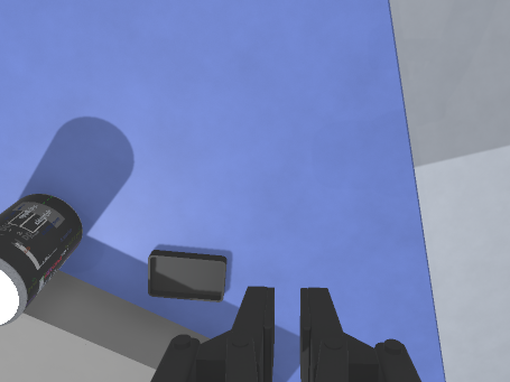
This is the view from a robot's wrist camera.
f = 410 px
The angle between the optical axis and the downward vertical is 25°.
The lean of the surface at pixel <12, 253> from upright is 0°.
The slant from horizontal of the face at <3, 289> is 0°.
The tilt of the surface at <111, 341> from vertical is 0°.
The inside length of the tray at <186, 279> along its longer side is 7.7 cm.
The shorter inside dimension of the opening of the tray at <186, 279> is 4.8 cm.
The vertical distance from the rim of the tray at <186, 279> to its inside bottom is 0.8 cm.
